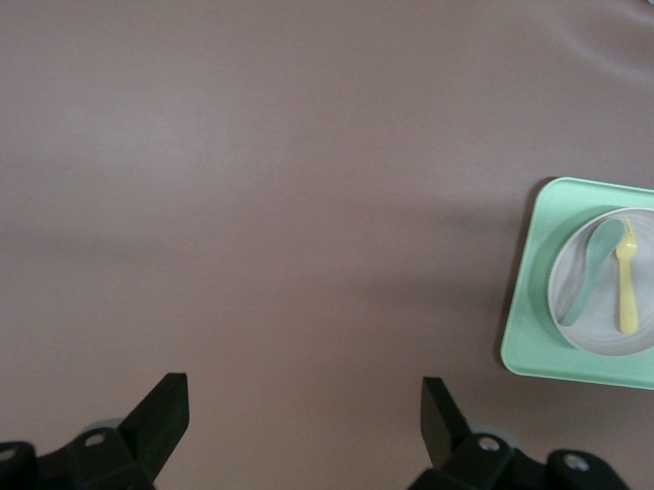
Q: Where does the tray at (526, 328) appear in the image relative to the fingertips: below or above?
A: In the image, the tray at (526, 328) is above the fingertips.
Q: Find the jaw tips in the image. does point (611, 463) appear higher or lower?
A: In the image, point (611, 463) appears lower than the jaw tips.
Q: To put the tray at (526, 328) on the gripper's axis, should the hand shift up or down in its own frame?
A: It's down.
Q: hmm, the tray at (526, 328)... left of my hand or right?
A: Right, that's it.
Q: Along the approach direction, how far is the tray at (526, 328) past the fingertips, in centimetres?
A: Estimated 35.1 cm.
